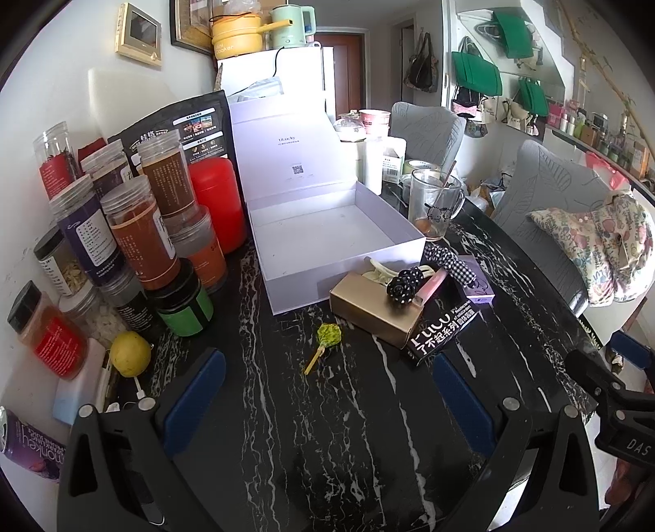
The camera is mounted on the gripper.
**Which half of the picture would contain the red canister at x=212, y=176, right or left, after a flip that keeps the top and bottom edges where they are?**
right

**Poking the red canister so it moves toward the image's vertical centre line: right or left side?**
left

